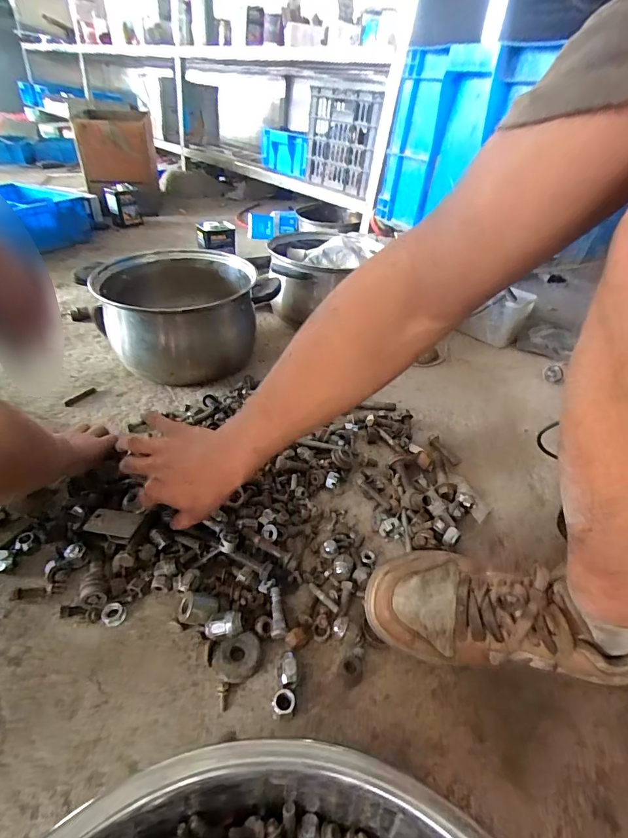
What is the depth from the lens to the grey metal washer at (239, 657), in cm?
37.9
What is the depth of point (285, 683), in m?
0.357
